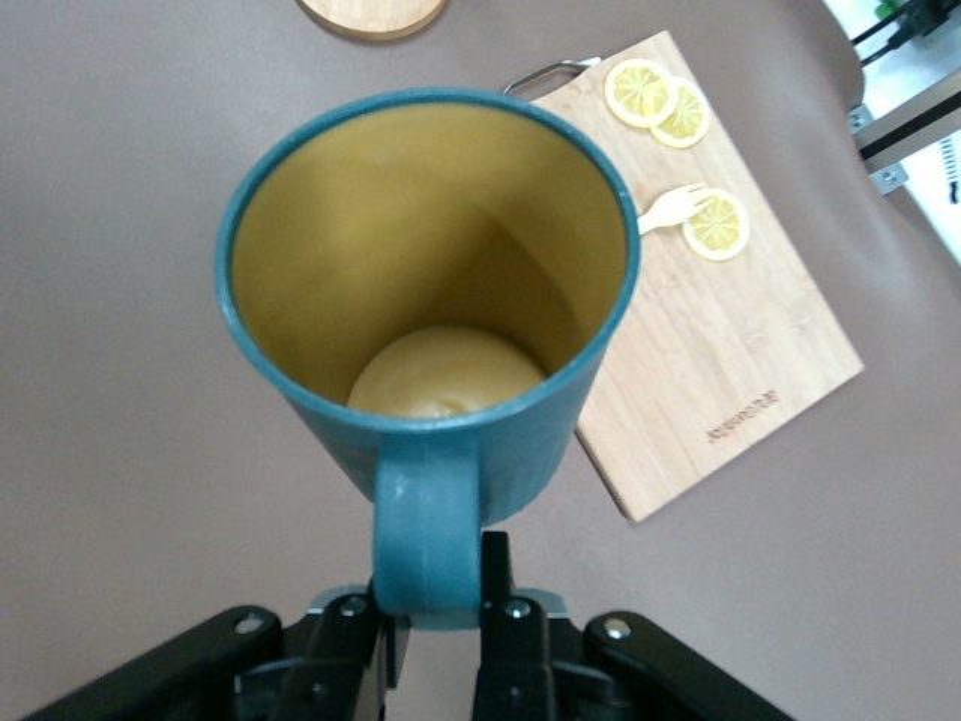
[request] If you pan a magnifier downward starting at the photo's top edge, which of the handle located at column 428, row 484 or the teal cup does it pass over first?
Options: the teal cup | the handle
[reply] the teal cup
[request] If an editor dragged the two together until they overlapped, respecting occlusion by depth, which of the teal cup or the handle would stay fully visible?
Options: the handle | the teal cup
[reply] the handle
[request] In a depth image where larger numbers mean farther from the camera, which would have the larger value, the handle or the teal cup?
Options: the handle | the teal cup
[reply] the teal cup
